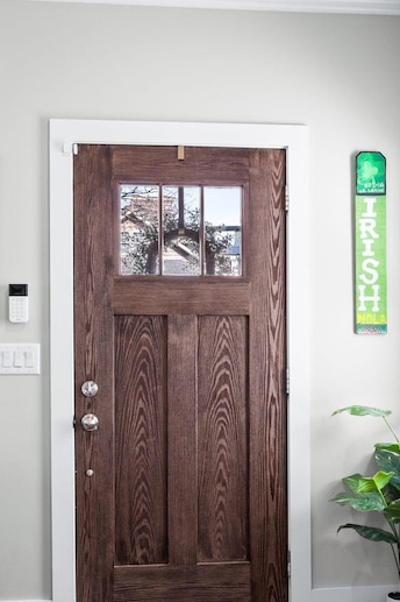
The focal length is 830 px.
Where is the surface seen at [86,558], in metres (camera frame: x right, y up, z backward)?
(-0.48, -1.08, -3.45)

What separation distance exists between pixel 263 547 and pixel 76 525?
81 cm

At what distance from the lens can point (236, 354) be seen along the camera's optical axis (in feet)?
11.7

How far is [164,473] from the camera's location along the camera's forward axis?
351cm

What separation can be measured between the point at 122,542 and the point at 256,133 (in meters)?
1.83

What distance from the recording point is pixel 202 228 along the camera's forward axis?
11.8 ft

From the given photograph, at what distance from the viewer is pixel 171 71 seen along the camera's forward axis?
3604 mm

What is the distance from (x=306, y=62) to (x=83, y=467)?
6.53 feet

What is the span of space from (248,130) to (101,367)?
3.88 feet

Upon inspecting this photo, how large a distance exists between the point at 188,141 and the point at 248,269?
60cm

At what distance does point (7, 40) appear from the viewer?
3549 mm

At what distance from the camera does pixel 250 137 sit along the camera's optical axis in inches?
141

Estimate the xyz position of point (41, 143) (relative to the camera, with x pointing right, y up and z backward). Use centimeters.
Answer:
(-66, 65, -353)

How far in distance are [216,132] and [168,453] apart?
1.38 meters

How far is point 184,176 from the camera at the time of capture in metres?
3.58

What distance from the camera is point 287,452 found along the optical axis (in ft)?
11.7

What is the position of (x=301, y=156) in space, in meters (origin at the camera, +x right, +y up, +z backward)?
(0.44, 0.62, -3.62)

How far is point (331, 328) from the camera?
3600 millimetres
